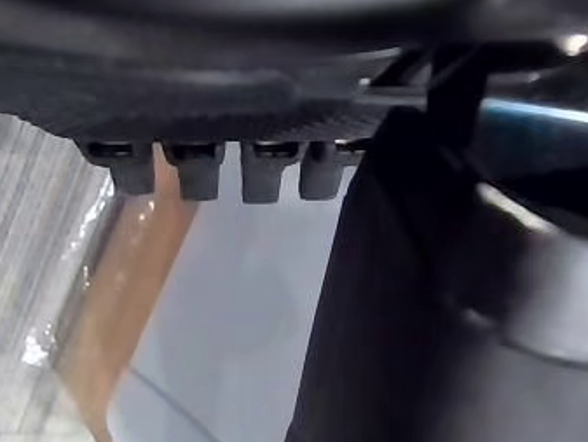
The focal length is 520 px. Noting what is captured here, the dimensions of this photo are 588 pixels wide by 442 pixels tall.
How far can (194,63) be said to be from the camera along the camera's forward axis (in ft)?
0.173

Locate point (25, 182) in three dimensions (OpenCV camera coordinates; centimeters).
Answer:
(-33.2, -4.8, 61.3)

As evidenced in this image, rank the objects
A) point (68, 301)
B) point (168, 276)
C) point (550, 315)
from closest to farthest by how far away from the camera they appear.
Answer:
point (550, 315) → point (168, 276) → point (68, 301)

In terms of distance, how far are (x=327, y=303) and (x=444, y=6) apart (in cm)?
3.2

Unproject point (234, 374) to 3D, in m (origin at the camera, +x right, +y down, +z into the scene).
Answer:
(-0.049, 0.126, 0.423)

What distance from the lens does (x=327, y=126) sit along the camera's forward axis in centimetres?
8.7

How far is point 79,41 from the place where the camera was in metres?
0.050

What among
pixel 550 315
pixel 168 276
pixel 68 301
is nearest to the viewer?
pixel 550 315

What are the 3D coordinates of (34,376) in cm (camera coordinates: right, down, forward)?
(-36.1, 21.6, 68.6)

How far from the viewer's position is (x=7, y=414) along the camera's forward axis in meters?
0.675

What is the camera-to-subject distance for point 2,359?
2.129 feet

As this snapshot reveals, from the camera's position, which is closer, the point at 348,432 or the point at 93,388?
the point at 348,432

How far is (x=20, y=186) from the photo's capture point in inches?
23.98

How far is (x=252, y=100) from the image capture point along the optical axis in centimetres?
6.6

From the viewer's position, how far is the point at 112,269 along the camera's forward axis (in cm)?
67.2

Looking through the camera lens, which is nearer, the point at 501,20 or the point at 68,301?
the point at 501,20

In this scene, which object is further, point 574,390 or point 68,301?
point 68,301

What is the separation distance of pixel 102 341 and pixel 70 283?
10.7cm

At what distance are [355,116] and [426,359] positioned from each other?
43mm

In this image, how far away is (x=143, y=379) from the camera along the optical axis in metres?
0.528

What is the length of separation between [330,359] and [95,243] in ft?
2.291
